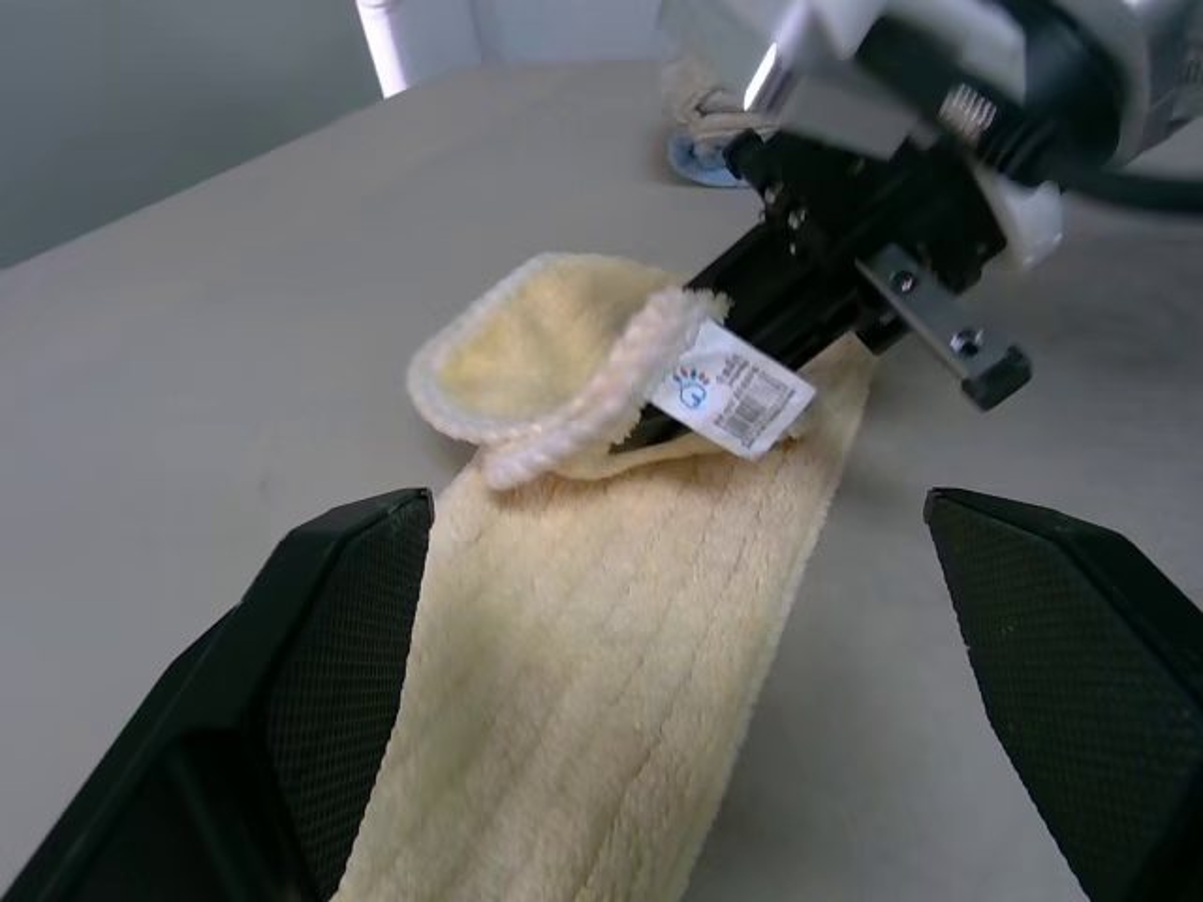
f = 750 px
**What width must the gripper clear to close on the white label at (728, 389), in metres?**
Approx. 0.033 m.

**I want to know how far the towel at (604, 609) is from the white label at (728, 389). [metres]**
Approx. 0.066 m.

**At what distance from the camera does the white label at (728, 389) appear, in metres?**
Approx. 0.192 m.

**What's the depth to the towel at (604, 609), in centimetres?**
Approx. 19.6 cm.

